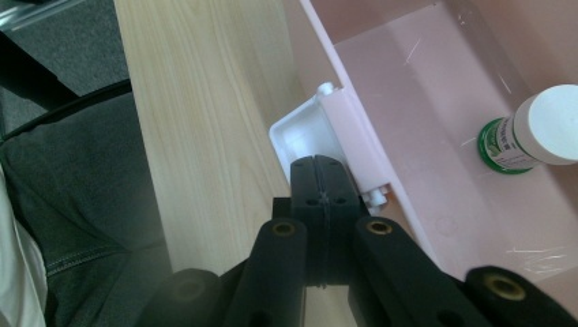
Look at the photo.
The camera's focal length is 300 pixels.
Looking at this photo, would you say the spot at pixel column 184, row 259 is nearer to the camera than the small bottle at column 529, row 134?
no
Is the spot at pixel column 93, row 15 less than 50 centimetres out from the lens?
no
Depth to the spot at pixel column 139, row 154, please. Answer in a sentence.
Relative to the camera, the spot at pixel column 139, row 154 sits at a depth of 32.1 centimetres.
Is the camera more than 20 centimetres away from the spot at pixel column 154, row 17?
yes
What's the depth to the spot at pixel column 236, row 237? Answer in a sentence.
The spot at pixel column 236, row 237 sits 21.4 centimetres from the camera.
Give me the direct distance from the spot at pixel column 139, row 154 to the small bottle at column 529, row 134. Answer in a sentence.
The Euclidean distance from the spot at pixel column 139, row 154 to the small bottle at column 529, row 134 measures 33.3 centimetres.
